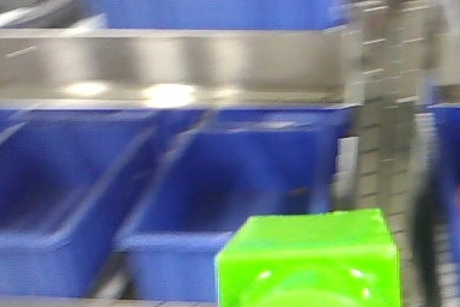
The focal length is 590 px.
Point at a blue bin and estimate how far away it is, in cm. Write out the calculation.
Pixel: (224, 175)
Endpoints: (131, 273), (310, 130)
Size in pixels = sqrt((310 - 131)^2 + (273 - 130)^2) = 229 px
Real size: about 39.0 cm
Depth = focal length * real size / size in pixels = 590 * 39.0 / 229 = 100.5 cm
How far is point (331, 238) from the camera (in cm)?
10.9
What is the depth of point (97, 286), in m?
1.039
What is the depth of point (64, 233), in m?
0.993
